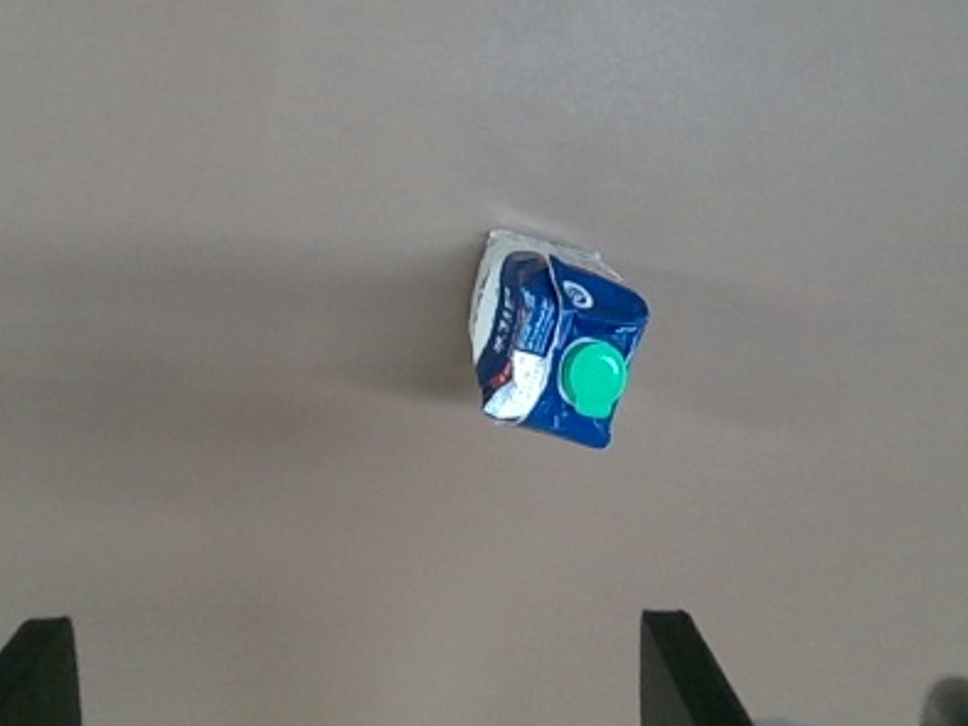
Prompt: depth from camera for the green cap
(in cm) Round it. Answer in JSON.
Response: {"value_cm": 45}

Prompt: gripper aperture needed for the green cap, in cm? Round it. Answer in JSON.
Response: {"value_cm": 3}

